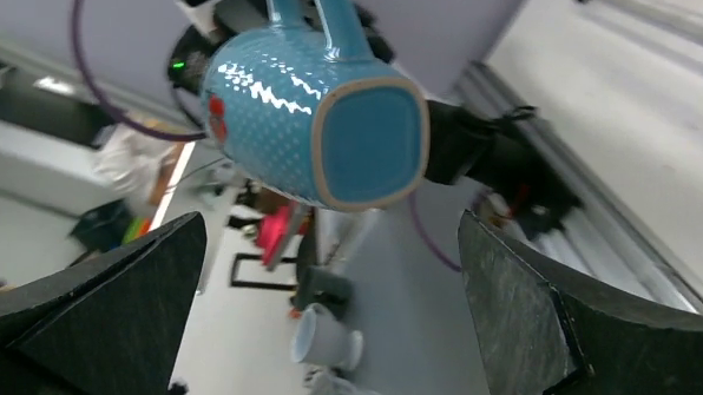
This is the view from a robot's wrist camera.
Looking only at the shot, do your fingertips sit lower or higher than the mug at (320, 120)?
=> lower
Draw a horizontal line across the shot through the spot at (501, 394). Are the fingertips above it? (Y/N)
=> Y
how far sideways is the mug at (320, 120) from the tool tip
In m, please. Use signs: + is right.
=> -0.004
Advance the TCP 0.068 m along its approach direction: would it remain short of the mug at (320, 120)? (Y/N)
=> N
